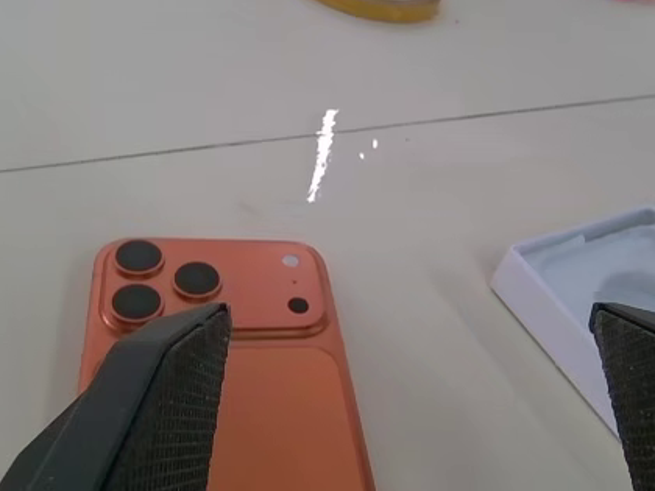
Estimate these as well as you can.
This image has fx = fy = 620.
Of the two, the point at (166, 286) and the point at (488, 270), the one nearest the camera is the point at (166, 286).
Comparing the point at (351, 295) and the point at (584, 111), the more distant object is the point at (584, 111).
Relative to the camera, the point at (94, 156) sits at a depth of 24.9cm.
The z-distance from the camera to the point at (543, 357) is 21.8cm.
